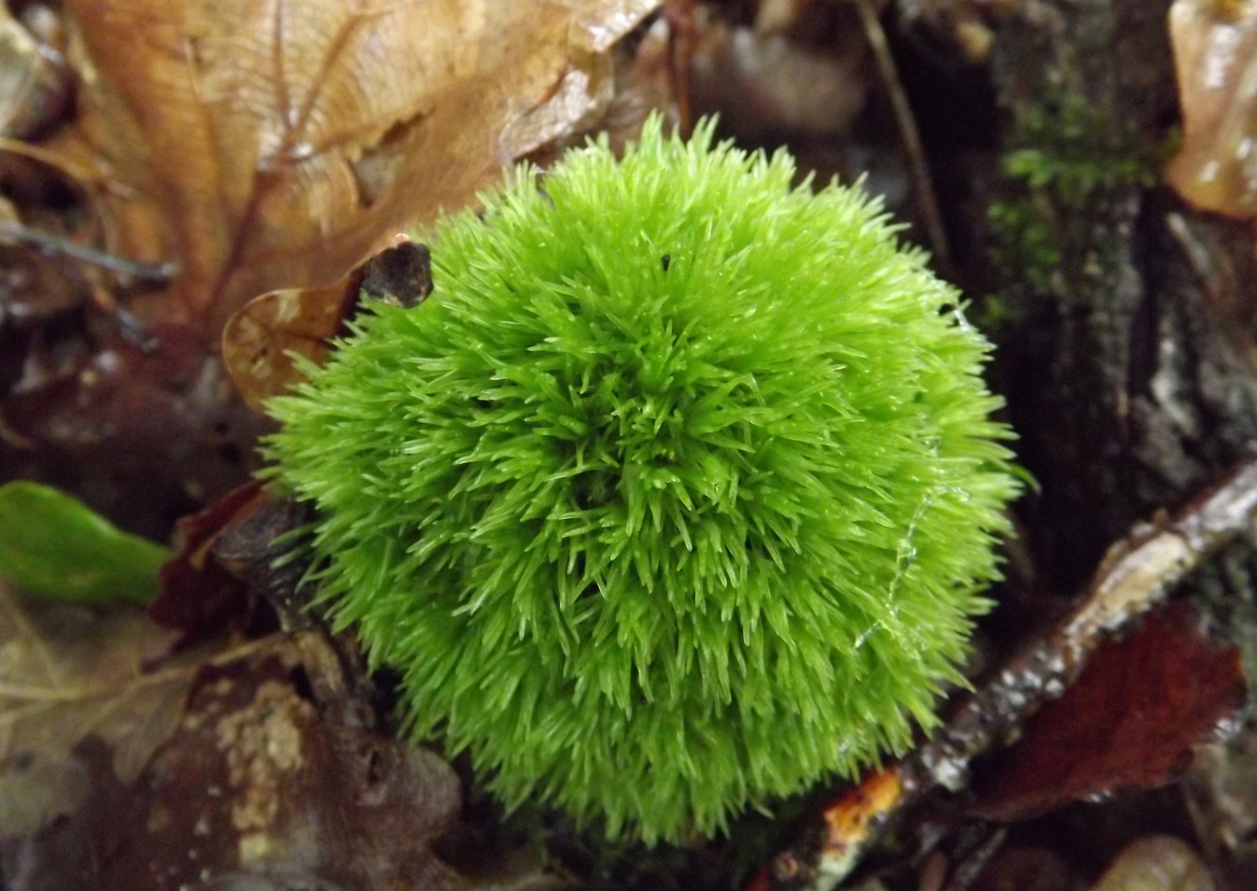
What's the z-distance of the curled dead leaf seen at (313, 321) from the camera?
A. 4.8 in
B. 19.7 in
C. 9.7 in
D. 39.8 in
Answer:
A.
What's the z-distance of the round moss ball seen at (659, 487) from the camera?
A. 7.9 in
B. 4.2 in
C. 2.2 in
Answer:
B.
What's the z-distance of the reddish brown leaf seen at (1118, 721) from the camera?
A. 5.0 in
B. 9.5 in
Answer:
A.
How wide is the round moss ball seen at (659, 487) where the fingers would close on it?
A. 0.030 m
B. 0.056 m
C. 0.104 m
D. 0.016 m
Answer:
B.
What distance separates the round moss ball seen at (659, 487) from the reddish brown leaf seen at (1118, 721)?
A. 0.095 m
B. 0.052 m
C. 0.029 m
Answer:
B.
